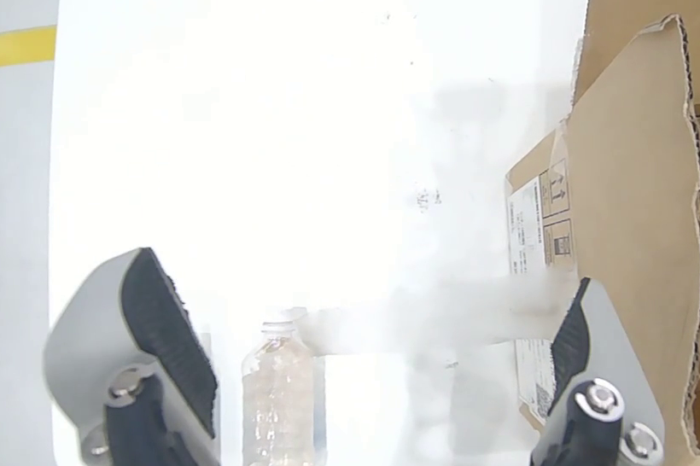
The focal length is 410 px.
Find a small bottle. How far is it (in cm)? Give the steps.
Location: (280, 453)
Edges: (243, 408), (313, 407)
Apparent size = sqrt((313 - 243)^2 + (408 - 407)^2) = 70 px
Real size ≈ 6.5 cm
Distance from the camera = focal length * real size / apparent size = 410 * 6.5 / 70 = 38.1 cm
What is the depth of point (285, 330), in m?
0.39
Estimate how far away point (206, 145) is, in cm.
42.6
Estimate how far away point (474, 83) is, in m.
0.41
